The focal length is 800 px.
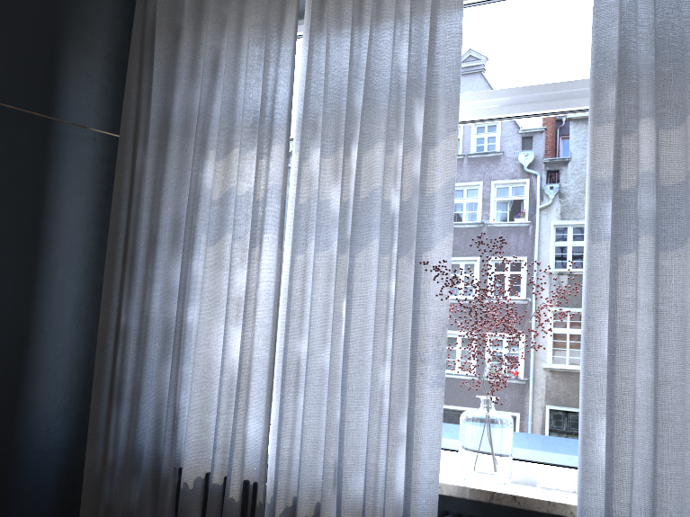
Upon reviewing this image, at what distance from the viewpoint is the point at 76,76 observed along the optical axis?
3.54m

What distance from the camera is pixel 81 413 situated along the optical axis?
3.58 metres

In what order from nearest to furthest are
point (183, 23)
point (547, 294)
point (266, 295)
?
point (547, 294) < point (266, 295) < point (183, 23)

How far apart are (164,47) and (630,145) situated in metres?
2.05

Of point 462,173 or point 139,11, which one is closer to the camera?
point 462,173

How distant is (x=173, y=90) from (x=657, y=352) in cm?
224

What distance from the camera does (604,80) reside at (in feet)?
8.00

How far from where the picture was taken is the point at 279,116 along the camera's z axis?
312cm

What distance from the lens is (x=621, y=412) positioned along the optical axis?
226cm

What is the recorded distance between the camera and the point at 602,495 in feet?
7.53

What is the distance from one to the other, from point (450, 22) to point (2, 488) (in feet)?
8.32

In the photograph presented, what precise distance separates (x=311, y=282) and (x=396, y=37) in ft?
3.03

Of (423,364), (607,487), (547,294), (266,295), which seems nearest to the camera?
(607,487)

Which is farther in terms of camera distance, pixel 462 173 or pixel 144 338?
pixel 144 338

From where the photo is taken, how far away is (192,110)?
3.35 metres

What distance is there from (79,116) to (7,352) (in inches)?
43.0

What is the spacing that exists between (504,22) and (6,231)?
2.17m

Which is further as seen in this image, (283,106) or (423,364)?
(283,106)

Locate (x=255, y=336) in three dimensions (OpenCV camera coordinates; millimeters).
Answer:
(-340, 297, 3033)

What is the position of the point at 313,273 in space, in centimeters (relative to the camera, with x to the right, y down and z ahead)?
(-11, 5, 285)

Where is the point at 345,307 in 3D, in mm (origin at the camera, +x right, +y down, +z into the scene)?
(2, 171, 2765)

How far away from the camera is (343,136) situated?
2.92 metres

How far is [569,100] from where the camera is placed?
2.87 metres
